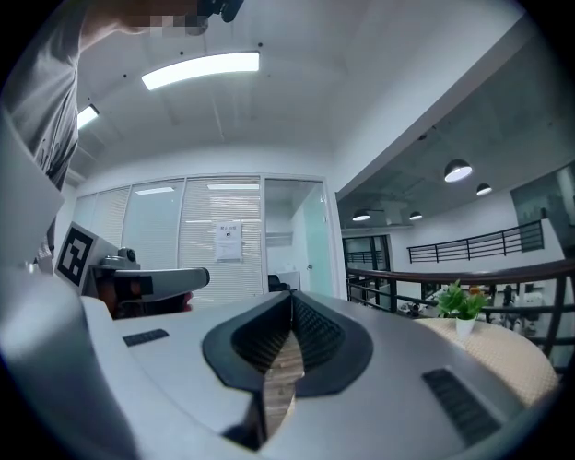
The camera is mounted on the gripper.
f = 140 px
Give me the depth of the spot at pixel (175, 191).
(A) 0.90 m
(B) 1.64 m
(B)
Which is nearest the camera out of the spot at pixel (208, 154) and the spot at pixel (398, 234)?
(A) the spot at pixel (398, 234)
(B) the spot at pixel (208, 154)
(B)
Checking: how far is the spot at pixel (396, 197) from my camera right now?
(A) 2.37 m
(B) 4.90 m
(B)
How far is the spot at pixel (175, 191) away from the spot at pixel (252, 183)?
(A) 1.14 m
(B) 0.81 m
(A)
What's the camera depth reading for the spot at pixel (338, 249)?
(A) 1.14 m
(B) 1.85 m
(B)
Estimate how far the spot at pixel (208, 154) lies from the spot at pixel (338, 249) in the physical scene.
(A) 6.64 m
(B) 2.40 m
(C) 3.99 m
(D) 1.45 m
(B)
Find the depth of the spot at pixel (252, 183).
(A) 1.86 m
(B) 0.62 m
(C) 0.35 m
(D) 1.07 m
(A)
